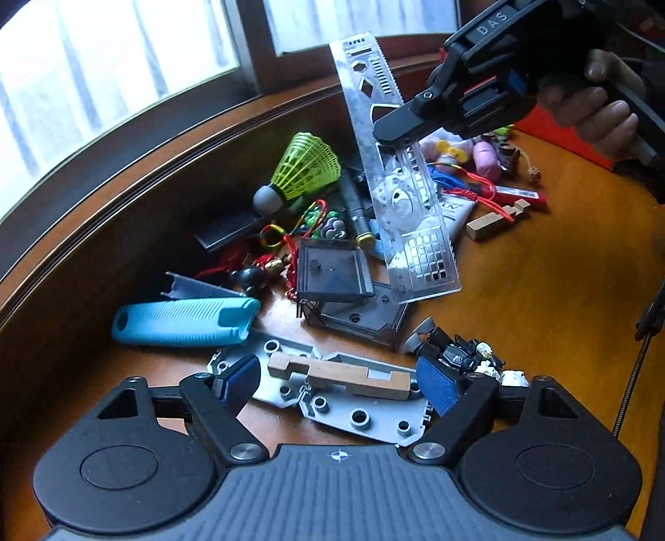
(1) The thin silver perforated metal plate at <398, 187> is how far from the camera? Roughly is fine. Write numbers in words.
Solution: One hundred eighty-three millimetres
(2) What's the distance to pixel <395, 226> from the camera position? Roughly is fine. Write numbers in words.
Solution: One hundred eighty-four millimetres
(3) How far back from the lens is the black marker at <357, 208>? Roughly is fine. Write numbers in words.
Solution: Two hundred forty-nine millimetres
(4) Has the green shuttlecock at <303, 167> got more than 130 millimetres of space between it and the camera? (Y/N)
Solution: Y
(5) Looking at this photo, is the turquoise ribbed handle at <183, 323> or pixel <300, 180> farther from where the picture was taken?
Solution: Pixel <300, 180>
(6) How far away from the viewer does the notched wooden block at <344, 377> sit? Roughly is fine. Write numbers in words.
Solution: One hundred fifty-five millimetres
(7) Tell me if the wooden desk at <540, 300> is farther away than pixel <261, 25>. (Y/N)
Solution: N
